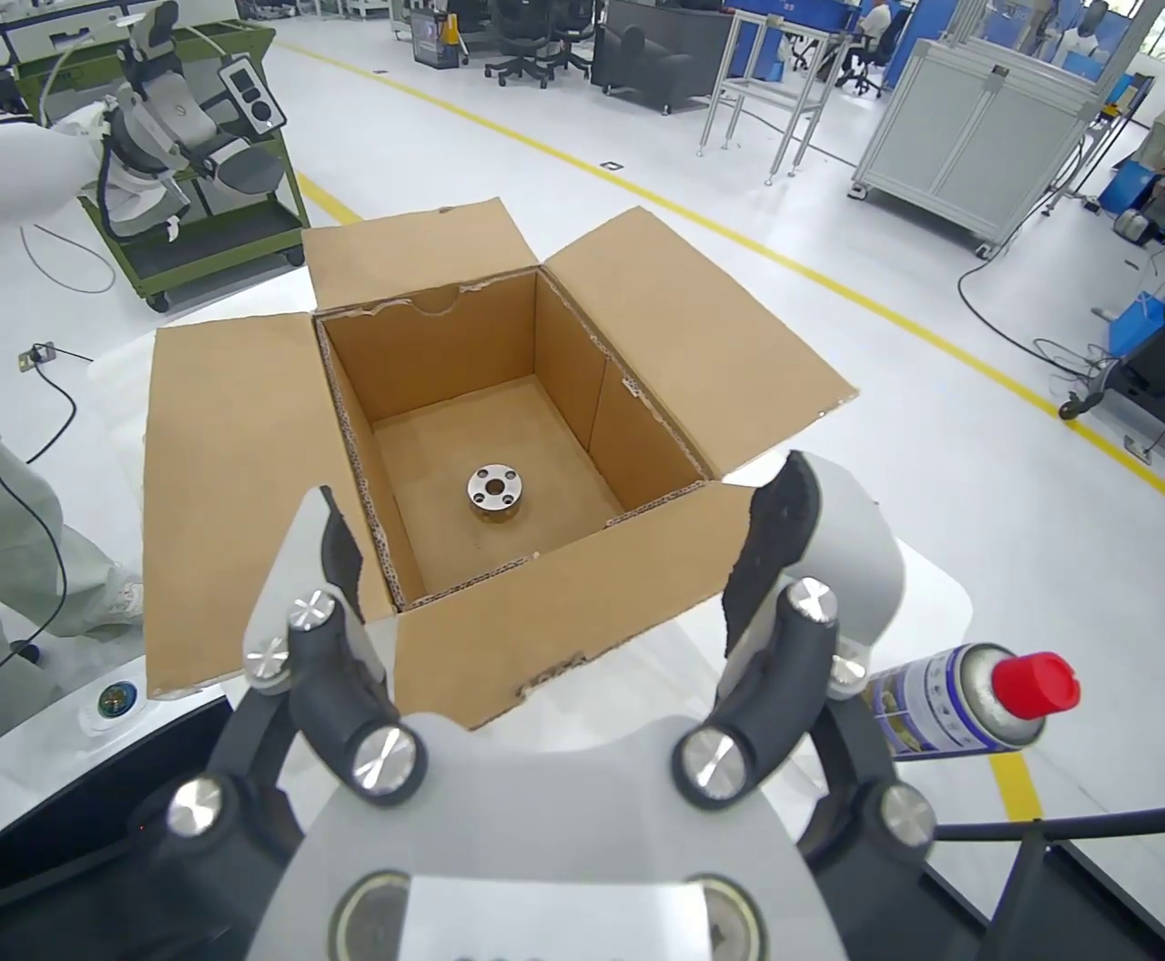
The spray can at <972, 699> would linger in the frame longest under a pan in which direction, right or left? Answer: right
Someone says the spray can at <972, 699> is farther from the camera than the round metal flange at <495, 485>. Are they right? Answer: no
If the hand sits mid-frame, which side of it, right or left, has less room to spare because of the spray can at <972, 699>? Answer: right
